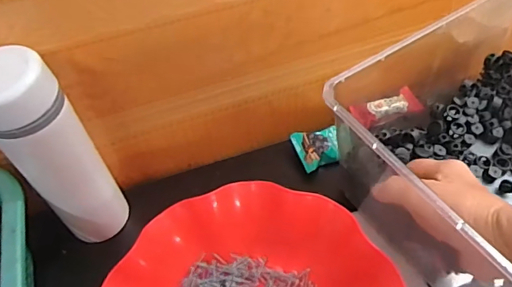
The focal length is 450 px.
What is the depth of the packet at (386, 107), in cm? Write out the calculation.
Opposite edges: (356, 119), (416, 97)
Physical span ~ 7.6 cm
Apparent span = sqrt((416 - 356)**2 + (119 - 97)**2) = 64 px
Depth = focal length * physical span / apparent span = 450 * 7.6 / 64 = 53.4 cm
